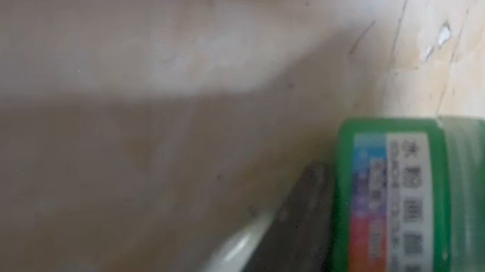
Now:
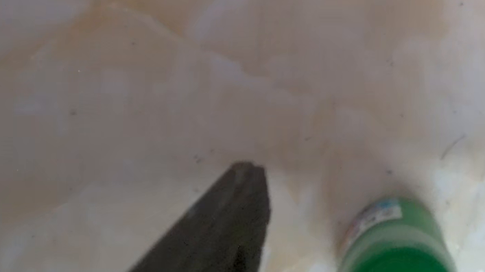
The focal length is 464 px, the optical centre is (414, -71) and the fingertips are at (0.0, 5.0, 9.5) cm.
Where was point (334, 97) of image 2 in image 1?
out of view
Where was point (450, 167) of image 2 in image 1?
[359, 60]
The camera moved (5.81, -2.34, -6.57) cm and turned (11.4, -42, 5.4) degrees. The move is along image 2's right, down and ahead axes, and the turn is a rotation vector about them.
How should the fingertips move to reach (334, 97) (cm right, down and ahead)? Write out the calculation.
Match in image 1: out of view, so can't triangulate
Depth by eye ≈ 15.4 cm
Right of the camera ≈ -2.7 cm
Down from the camera ≈ 5.3 cm
Offset = (right, down, depth) − fingertips = (-2.7, 5.3, 15.4) − (0.0, 5.0, 9.5) = (-2.7, 0.3, 5.9) cm
Between the fingers? no
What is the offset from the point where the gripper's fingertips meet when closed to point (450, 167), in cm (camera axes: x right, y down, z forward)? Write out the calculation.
Match in image 1: (359, 60)
Lens distortion: small
Without the rotation = (359, 60) rotated by (-11.4, 42, -5.4) degrees = (782, 205)
Shift in x = 782 − 450 = 332 px
Pixels from centre = 782 − 414 = 368 px
Depth = (focal length × move right − pixels from centre × move ahead) / shift = (464 × 5.81 − 368 × (-6.57)) / 332 = (2695.84 − (-2417.76)) / 332 = 5113.6 / 332 = 15.4 cm
Right of the camera ≈ 1.2 cm
Down from the camera ≈ 7.4 cm
Offset = (right, down, depth) − fingertips = (1.2, 7.4, 15.4) − (0.0, 5.0, 9.5) = (1.2, 2.4, 5.9) cm
Between the fingers? no
